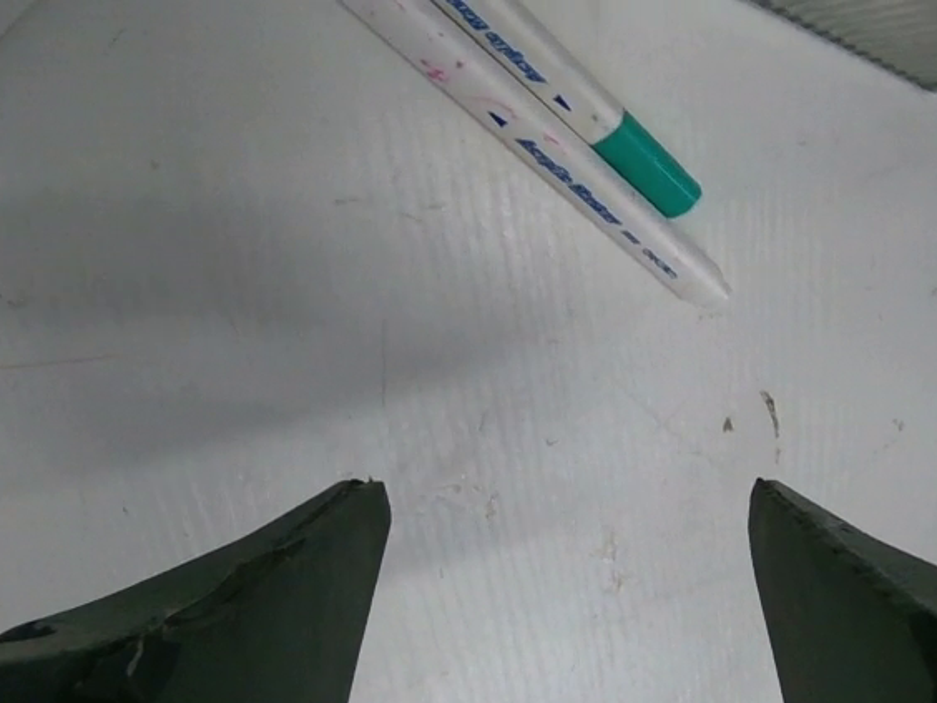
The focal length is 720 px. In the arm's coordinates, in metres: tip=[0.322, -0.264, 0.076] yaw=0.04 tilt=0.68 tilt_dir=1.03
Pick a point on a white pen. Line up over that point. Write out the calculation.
White pen: pixel (583, 181)
Spot straight below the gripper: (485, 416)
Gap right in the image ≈ 0.024 m
Gap up in the image ≈ 0.061 m
Image right, in the arm's axes = (cos(yaw), sin(yaw)) = (cos(0.04), sin(0.04)) = (0.999, 0.040)
Image up, in the arm's axes = (-sin(yaw), cos(yaw)) = (-0.040, 0.999)
Move = gap right × image right + gap up × image up = 0.024 × (0.999, 0.040) + 0.061 × (-0.040, 0.999) = (0.022, 0.062) m
New position = tip + move = (0.322, -0.264) + (0.022, 0.062) = (0.344, -0.202) m
Distance to move = √(0.022² + 0.062²) = 0.066 m
Already lined up (within 0.02 m)? 0.066 ≥ 0.02, so no
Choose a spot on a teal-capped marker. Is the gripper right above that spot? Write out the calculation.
Teal-capped marker: pixel (569, 92)
Spot straight below the gripper: (485, 416)
Gap right in the image ≈ 0.020 m
Gap up in the image ≈ 0.081 m
Image right, in the arm's axes = (cos(yaw), sin(yaw)) = (cos(0.04), sin(0.04)) = (0.999, 0.040)
Image up, in the arm's axes = (-sin(yaw), cos(yaw)) = (-0.040, 0.999)
Move = gap right × image right + gap up × image up = 0.020 × (0.999, 0.040) + 0.081 × (-0.040, 0.999) = (0.017, 0.082) m
New position = tip + move = (0.322, -0.264) + (0.017, 0.082) = (0.339, -0.182) m
Distance to move = √(0.017² + 0.082²) = 0.084 m
Lined up (within 0.02 m)? 0.084 ≥ 0.02, so no
